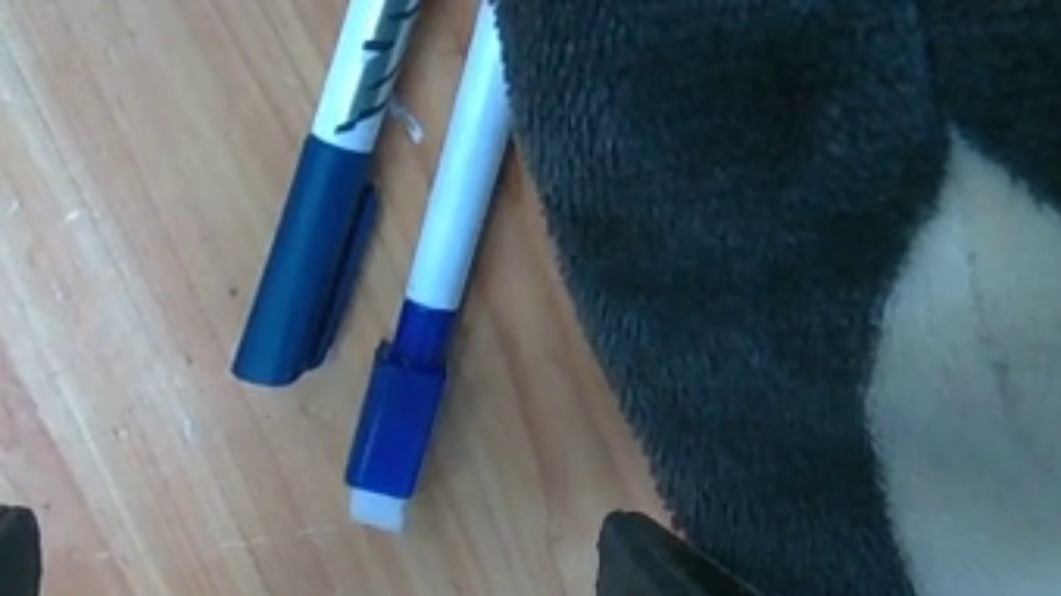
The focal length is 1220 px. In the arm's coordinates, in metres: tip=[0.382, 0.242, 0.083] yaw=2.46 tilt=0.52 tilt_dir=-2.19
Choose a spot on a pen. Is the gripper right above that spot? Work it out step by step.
Pen: at (329, 204)
Where the gripper would land: (340, 370)
Offset right in the image: about -0.001 m
Offset up in the image: about 0.031 m
Image right, in the arm's axes = (cos(yaw), sin(yaw)) = (cos(2.46), sin(2.46)) = (-0.777, 0.630)
Image up, in the arm's axes = (-sin(yaw), cos(yaw)) = (-0.630, -0.777)
Move = offset right * image right + offset up * image up = -0.001 * (-0.777, 0.630) + 0.031 * (-0.630, -0.777) = (-0.019, -0.025) m
Goal = tip + move = (0.382, 0.242) + (-0.019, -0.025) = (0.363, 0.217) m
Length of the move = sqrt((-0.019)^2 + (-0.025)^2) = 0.031 m
Lined up (within 0.02 m)? 0.031 >= 0.02, so no
